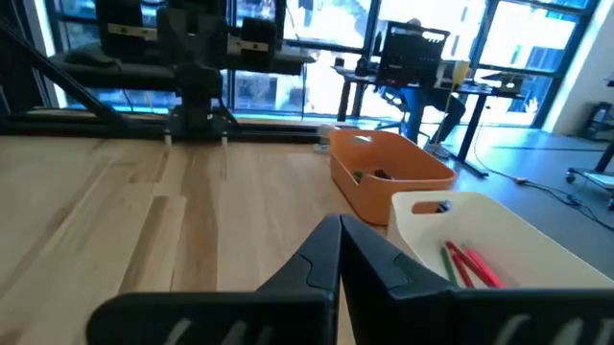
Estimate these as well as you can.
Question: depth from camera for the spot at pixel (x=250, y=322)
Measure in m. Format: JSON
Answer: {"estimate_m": 0.036}

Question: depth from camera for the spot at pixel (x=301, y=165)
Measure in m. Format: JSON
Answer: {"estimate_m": 0.595}

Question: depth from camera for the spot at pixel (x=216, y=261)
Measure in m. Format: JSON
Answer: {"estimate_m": 0.338}

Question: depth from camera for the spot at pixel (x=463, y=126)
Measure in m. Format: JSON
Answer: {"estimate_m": 3.538}

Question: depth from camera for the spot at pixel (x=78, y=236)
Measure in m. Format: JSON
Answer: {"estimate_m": 0.342}

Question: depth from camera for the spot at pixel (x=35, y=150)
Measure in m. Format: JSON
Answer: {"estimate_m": 0.504}

